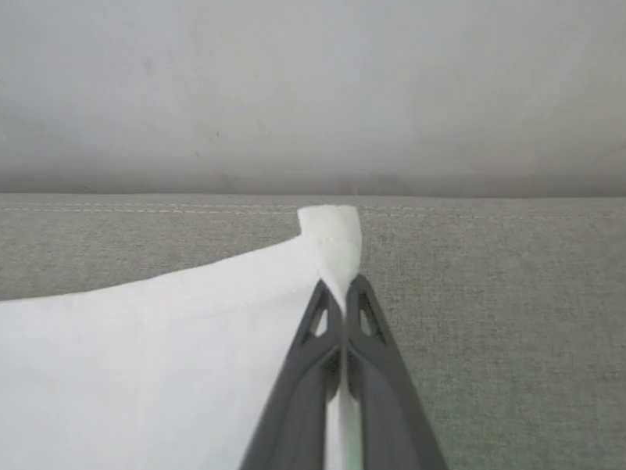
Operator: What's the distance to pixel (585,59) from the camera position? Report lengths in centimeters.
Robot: 16.5
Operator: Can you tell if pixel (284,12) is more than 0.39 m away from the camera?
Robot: No.
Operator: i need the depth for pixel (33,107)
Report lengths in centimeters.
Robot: 24.9
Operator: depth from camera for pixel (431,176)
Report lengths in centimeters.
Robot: 27.3
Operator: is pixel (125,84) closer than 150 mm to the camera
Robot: No.
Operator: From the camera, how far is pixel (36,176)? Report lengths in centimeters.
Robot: 33.5
